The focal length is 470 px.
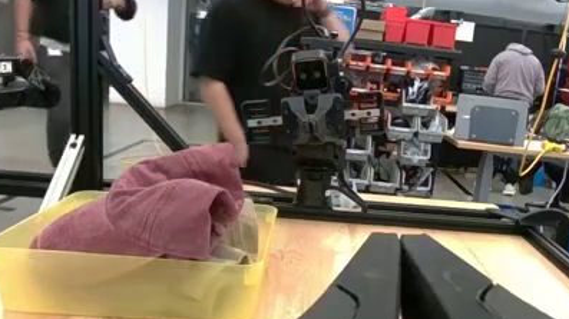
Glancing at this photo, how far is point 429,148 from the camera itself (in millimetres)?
2013

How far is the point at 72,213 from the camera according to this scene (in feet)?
1.628

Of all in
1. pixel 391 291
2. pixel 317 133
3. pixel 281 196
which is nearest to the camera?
pixel 391 291

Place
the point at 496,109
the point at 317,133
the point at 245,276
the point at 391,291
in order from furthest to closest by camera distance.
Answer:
the point at 496,109 → the point at 317,133 → the point at 245,276 → the point at 391,291

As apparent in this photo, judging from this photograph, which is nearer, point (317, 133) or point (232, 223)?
point (232, 223)

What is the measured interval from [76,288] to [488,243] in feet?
1.798

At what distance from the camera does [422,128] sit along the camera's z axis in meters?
2.044

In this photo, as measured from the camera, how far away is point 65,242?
469 millimetres

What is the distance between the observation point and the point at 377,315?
0.202ft

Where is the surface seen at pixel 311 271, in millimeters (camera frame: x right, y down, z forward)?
(35, 138, 569)

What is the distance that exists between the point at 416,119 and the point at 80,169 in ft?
5.325

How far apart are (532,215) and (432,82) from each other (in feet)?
4.717

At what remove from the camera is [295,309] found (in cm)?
48.0

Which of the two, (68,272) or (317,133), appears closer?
(68,272)

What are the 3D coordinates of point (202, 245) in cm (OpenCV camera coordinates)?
(-7.1, 7.7, 42.8)

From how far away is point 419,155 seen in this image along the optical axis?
2.024 metres

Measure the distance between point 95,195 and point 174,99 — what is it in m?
4.052

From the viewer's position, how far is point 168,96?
454.8 cm

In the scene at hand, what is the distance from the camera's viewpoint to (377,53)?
6.762 feet

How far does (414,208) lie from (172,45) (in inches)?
159.45

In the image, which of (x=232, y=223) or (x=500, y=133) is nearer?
(x=232, y=223)

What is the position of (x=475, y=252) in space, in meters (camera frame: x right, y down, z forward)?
(0.278, 0.136, 0.641)

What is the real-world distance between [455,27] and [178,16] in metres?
3.041
